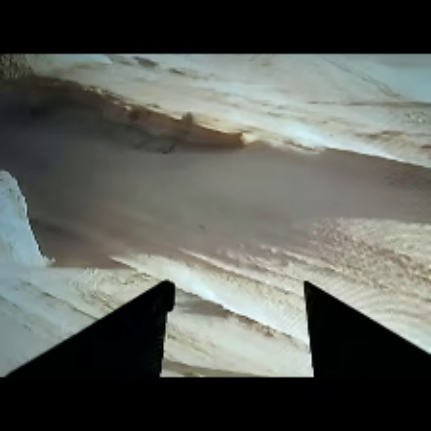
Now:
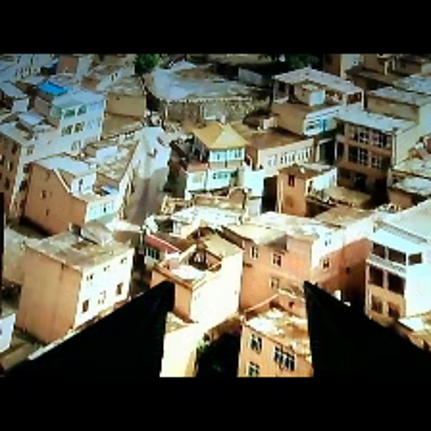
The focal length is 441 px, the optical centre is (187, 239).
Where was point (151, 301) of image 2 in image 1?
on the gripper
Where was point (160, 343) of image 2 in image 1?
on the gripper
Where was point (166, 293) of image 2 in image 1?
on the gripper
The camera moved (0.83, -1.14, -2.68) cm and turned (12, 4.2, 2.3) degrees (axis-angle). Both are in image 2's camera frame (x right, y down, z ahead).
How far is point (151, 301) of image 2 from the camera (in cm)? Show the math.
Match in image 1: it moves with the camera, so can't triangulate
Estimated depth ≈ 14.5 cm
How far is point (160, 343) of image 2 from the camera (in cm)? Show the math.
Match in image 1: it moves with the camera, so can't triangulate
Estimated depth ≈ 15.4 cm
